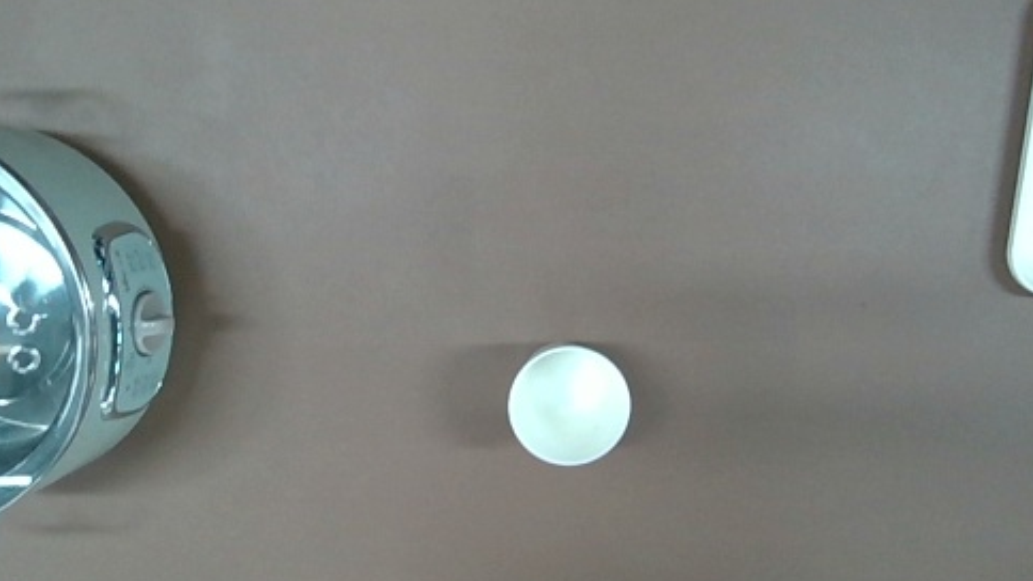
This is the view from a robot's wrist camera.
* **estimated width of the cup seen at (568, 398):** 3 inches
